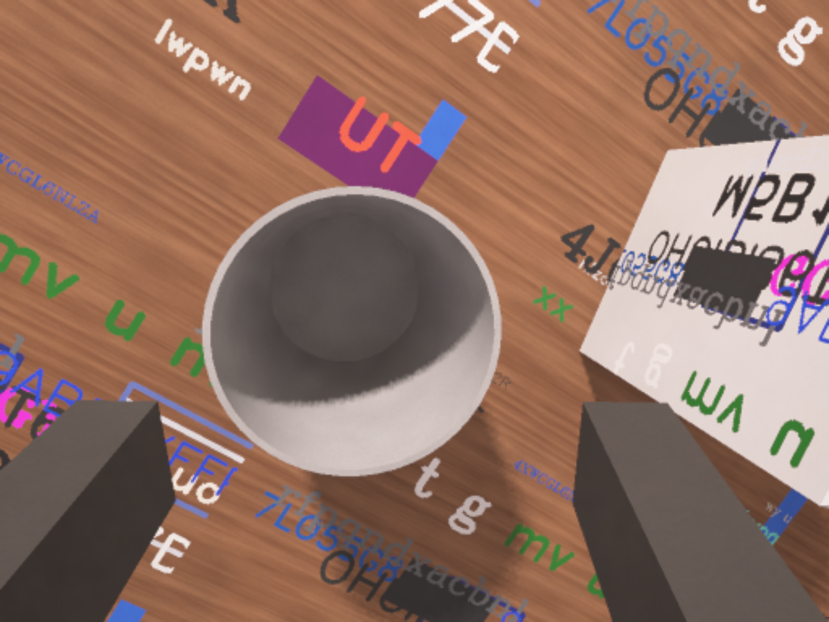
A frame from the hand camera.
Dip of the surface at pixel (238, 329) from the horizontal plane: 84 degrees
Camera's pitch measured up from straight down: 15 degrees
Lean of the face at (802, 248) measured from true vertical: 0 degrees
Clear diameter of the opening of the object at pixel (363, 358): 7.6 centimetres
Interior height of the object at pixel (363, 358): 7.6 centimetres
